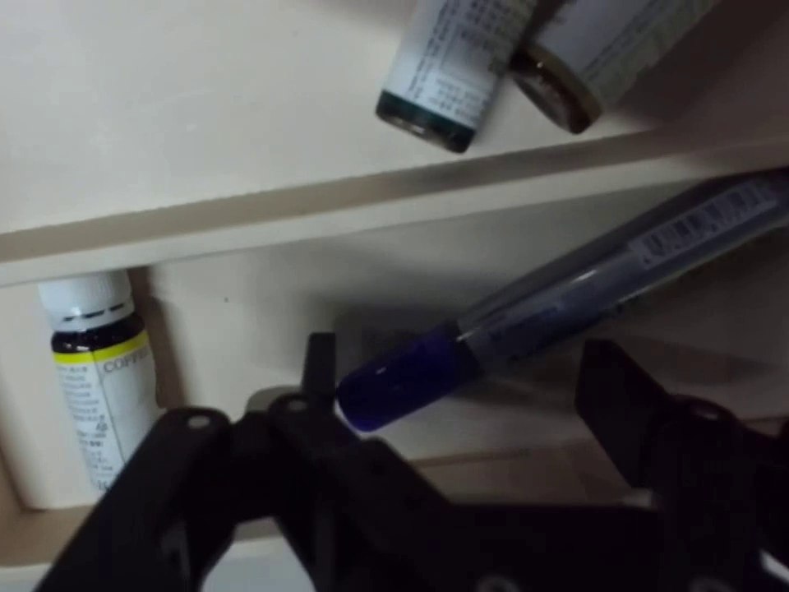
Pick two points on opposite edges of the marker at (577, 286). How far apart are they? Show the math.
Real size ≈ 1.9 cm
Edge pixels: (562, 256), (597, 324)
Size in the image = √((597 − 562)² + (324 − 256)²) = 76 px
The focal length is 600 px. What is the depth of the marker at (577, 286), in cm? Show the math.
Depth = focal length × real size / size in the image = 600 × 1.9 / 76 = 15.0 cm
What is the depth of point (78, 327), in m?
0.15
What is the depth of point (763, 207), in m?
0.14
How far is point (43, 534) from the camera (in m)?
0.18
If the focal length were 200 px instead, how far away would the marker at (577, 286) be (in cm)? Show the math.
Depth = focal length × real size / size in the image = 200 × 1.9 / 76 = 5.0 cm
